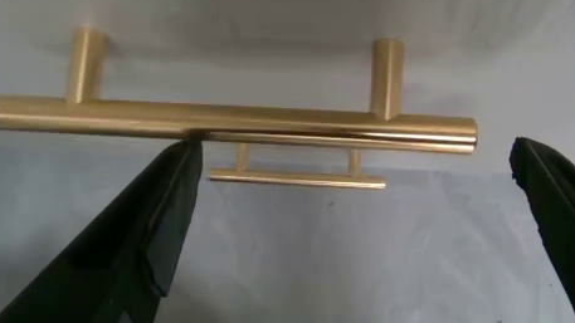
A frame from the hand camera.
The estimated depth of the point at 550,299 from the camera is 434 millimetres.
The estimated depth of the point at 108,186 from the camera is 513 millimetres.
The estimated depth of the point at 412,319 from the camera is 455 millimetres.
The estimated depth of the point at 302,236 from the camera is 475 millimetres.
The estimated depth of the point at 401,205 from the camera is 463 millimetres.
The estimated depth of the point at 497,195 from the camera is 451 millimetres.
